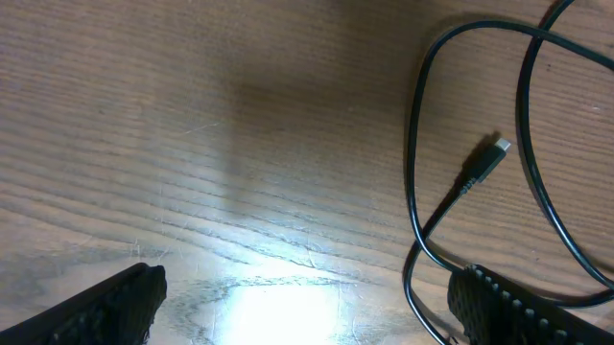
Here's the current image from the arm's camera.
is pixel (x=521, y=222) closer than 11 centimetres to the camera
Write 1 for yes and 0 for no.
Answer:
0
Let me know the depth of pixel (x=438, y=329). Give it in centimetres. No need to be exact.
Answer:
19
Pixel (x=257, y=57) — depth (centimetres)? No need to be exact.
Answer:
17
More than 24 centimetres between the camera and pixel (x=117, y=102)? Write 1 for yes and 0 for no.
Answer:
0
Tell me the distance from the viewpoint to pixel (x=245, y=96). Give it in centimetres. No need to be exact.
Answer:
17
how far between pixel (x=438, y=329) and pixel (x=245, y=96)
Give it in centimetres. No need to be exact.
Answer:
18
